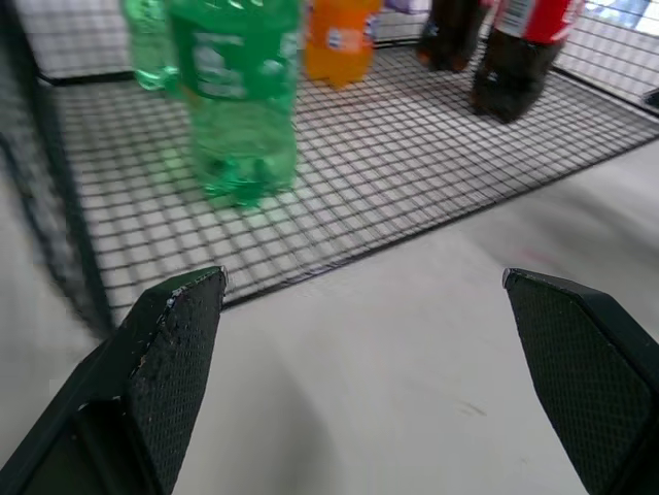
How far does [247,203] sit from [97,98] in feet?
0.570

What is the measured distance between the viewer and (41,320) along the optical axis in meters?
0.168

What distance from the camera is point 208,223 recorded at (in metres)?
0.227

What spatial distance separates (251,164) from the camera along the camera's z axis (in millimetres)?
229

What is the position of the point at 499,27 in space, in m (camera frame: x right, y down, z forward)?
(0.132, -0.172, 0.311)

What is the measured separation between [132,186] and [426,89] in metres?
0.281

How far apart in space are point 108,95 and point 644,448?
372 mm

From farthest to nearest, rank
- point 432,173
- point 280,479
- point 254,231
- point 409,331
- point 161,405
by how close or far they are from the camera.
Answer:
point 432,173
point 254,231
point 409,331
point 280,479
point 161,405

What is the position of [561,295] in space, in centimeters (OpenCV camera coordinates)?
(4.5, 0.9, 7.8)

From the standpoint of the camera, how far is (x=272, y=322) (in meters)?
0.180

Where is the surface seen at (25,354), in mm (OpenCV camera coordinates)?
(-119, 41, 156)

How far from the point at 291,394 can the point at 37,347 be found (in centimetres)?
10.3

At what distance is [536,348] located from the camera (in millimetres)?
88

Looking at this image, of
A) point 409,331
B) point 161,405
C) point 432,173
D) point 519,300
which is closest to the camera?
point 161,405

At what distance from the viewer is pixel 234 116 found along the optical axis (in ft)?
0.684

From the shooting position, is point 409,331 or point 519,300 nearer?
point 519,300

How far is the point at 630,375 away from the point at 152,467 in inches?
2.91

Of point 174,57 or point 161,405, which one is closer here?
point 161,405

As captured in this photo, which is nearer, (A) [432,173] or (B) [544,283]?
(B) [544,283]

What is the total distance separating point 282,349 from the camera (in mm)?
170

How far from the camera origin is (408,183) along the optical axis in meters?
0.274

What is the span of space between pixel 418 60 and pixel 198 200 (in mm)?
315

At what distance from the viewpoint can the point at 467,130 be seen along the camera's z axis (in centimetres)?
33.9
